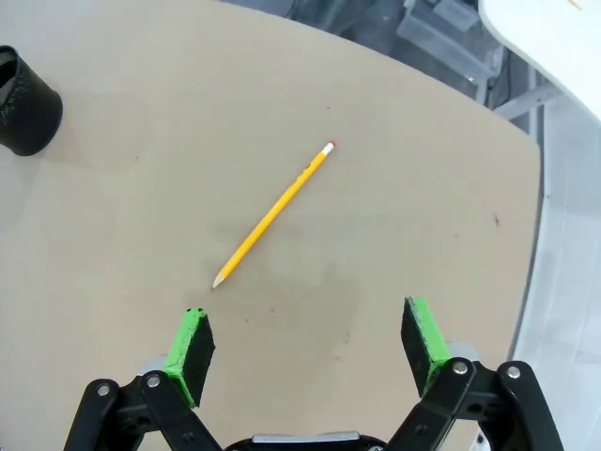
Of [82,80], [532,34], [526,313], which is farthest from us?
[526,313]

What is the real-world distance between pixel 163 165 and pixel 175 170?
0.040 feet

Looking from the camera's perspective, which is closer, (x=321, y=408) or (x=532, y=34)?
(x=321, y=408)

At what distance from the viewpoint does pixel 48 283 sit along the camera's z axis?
266 mm

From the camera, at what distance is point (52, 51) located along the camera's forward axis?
0.906 feet

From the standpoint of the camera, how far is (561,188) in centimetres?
129.2

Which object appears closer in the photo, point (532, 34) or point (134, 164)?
point (134, 164)

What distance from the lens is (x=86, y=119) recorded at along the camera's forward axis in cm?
28.4

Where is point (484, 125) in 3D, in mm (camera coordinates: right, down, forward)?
(228, -133, 368)

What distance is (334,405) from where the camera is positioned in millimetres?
311

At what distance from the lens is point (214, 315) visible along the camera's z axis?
0.30 m

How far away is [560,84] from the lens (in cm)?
42.6

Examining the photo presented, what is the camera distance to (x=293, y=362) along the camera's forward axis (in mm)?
306

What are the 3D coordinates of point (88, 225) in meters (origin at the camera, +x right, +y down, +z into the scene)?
(-0.201, -0.006, 0.279)

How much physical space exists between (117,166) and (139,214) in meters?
0.05

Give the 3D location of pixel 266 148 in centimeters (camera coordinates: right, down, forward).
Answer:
(-3.3, -7.9, 31.6)

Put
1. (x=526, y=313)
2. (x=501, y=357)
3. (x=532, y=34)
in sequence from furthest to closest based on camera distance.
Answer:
(x=526, y=313) > (x=532, y=34) > (x=501, y=357)

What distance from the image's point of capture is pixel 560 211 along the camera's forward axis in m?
1.27

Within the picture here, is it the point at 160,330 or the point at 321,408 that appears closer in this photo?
the point at 160,330

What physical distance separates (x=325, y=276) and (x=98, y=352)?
9.21 inches

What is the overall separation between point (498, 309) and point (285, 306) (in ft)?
0.84

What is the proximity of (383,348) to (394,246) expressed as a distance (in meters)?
0.10

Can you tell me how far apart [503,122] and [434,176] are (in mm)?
149
